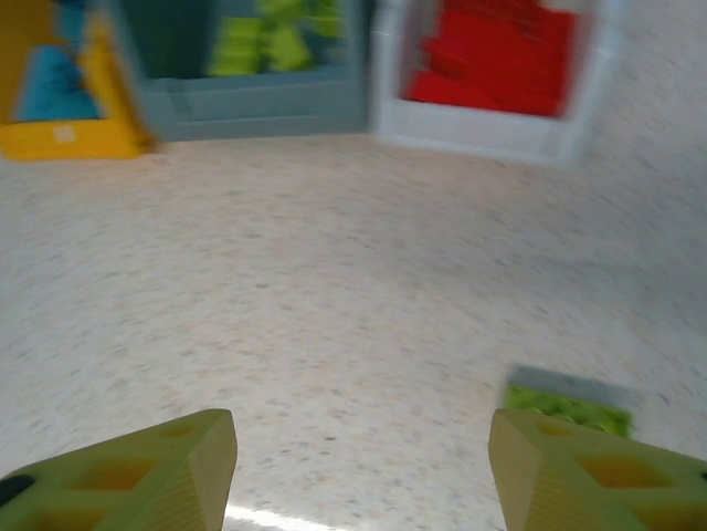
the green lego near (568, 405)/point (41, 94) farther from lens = Point (41, 94).
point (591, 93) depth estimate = 22 cm.
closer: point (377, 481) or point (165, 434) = Point (165, 434).
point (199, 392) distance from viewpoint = 29 cm.
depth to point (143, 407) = 30 cm.
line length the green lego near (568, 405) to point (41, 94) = 43 cm.
